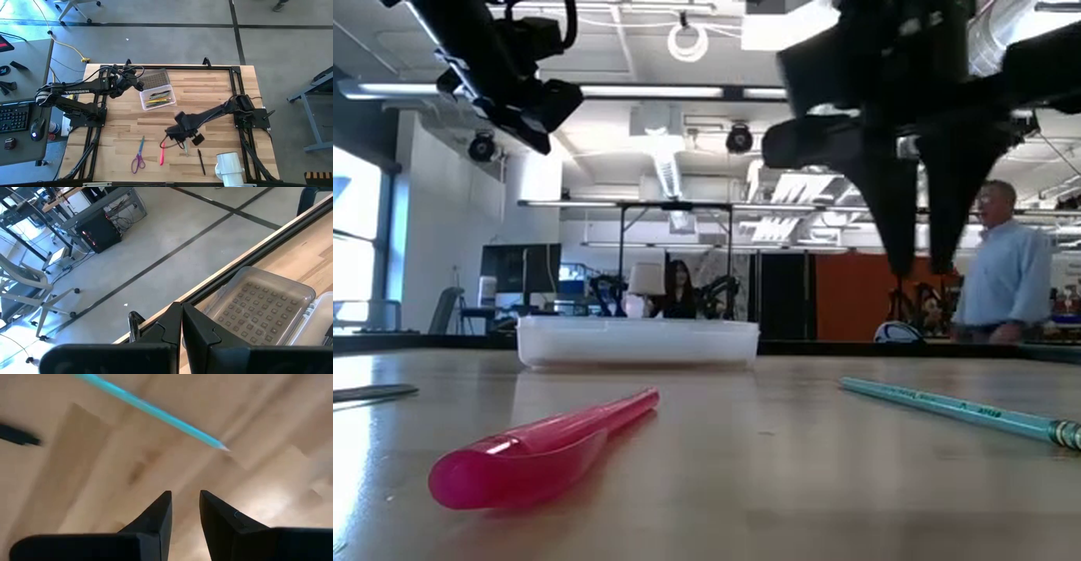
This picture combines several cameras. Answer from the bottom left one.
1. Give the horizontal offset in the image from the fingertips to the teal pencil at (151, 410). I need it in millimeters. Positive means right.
-26
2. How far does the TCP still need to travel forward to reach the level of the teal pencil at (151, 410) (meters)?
0.058
